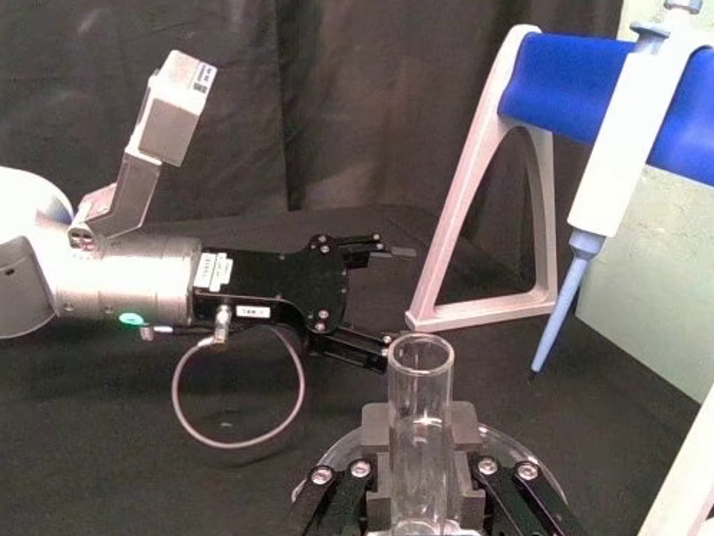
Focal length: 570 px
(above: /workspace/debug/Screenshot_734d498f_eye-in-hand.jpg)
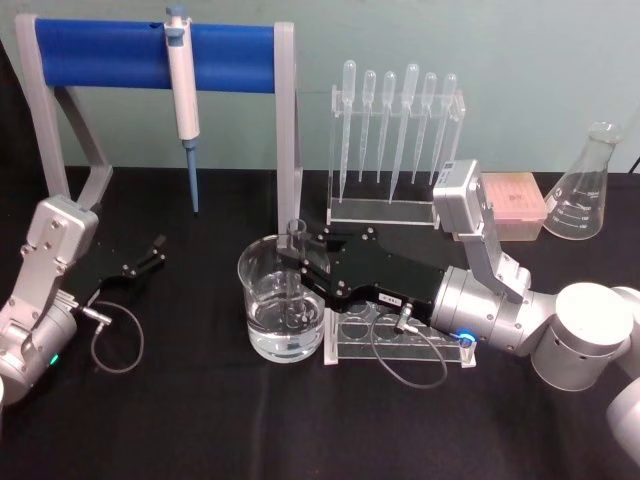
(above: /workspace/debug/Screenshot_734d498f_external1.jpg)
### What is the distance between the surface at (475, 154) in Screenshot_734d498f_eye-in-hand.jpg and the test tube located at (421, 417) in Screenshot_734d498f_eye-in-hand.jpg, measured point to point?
373 millimetres

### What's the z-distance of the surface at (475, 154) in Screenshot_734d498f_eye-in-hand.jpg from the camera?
475 millimetres

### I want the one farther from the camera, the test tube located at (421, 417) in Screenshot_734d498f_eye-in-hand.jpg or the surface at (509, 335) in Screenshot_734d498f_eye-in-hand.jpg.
The surface at (509, 335) in Screenshot_734d498f_eye-in-hand.jpg

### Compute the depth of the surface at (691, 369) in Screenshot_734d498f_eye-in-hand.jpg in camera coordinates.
792 millimetres

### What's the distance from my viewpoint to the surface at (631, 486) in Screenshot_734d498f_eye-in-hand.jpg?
381 millimetres

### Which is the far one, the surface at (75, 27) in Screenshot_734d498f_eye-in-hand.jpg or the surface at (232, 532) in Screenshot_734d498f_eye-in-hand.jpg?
The surface at (75, 27) in Screenshot_734d498f_eye-in-hand.jpg

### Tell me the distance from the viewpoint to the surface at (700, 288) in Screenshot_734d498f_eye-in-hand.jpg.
755 millimetres

